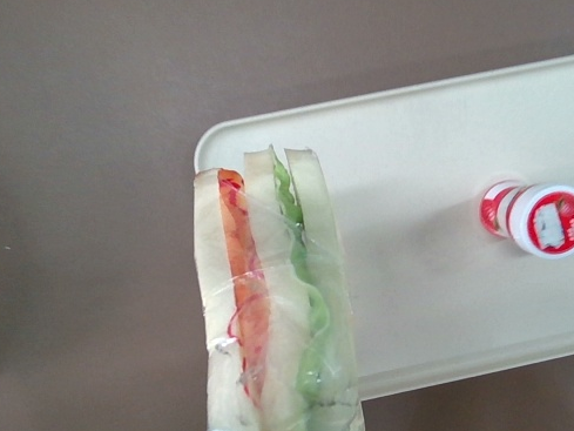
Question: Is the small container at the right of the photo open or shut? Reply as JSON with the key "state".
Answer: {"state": "shut"}

Question: What's the camera's distance to the small red-and-white cup at (x=538, y=221), in cm?
Answer: approximately 30.8 cm

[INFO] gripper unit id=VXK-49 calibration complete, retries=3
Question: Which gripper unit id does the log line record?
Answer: VXK-49

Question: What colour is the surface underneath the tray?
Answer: greyish brown

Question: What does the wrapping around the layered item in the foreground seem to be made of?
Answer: clear plastic

